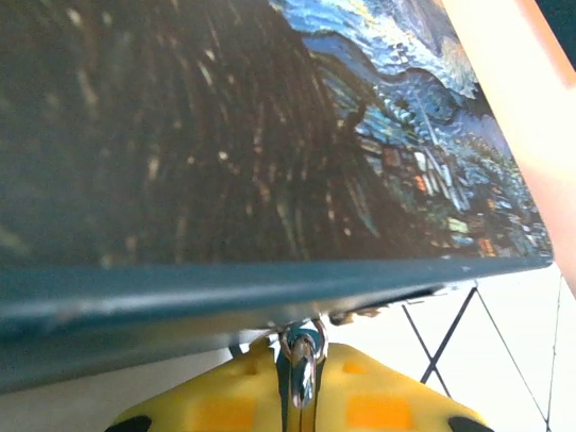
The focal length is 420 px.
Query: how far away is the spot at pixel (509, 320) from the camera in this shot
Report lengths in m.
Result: Its depth is about 0.296 m.
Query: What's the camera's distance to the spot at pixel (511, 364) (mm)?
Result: 265 mm or so.
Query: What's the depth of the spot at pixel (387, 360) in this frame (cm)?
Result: 16.9 cm or so.
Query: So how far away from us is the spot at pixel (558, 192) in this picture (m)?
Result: Estimated at 0.525 m.
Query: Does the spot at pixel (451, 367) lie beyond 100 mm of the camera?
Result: Yes.
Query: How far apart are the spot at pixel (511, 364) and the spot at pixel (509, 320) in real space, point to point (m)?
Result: Approximately 0.040 m.
